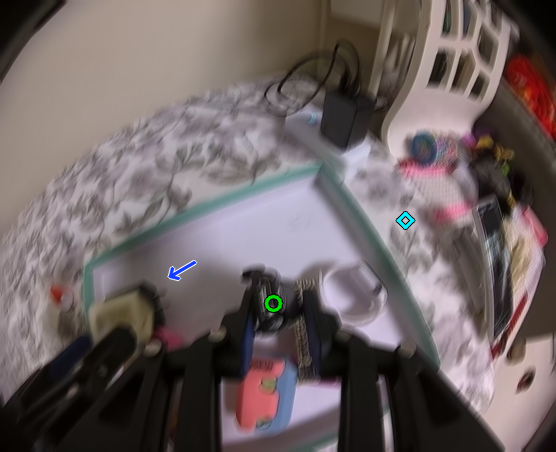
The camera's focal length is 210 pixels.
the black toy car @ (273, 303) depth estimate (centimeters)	9.6
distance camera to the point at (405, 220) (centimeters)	21.0
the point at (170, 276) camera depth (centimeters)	18.8
